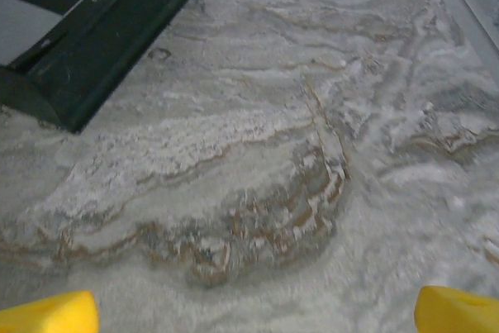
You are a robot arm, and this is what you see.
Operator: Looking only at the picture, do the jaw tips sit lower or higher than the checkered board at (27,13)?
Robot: lower
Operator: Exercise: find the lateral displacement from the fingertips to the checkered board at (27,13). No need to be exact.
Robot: 0.11 m left
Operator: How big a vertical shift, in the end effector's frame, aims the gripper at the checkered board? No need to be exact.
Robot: 0.08 m up
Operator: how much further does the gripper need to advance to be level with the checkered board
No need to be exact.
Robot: about 0.11 m
